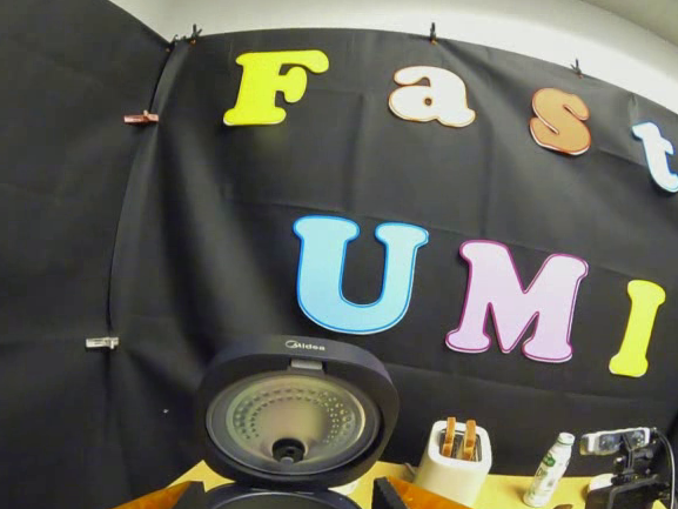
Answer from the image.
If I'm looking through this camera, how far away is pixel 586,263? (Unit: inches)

33.5

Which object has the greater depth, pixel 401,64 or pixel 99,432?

pixel 401,64

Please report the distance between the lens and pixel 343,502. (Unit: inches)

16.3

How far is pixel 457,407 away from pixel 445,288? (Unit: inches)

13.8

